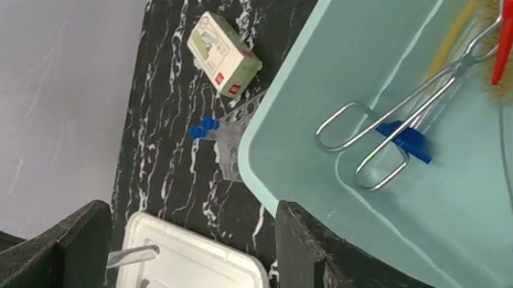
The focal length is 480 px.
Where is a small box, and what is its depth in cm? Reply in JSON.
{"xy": [228, 62], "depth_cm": 57.0}
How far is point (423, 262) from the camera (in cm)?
35.2
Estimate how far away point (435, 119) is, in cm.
40.0
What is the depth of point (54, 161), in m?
0.802
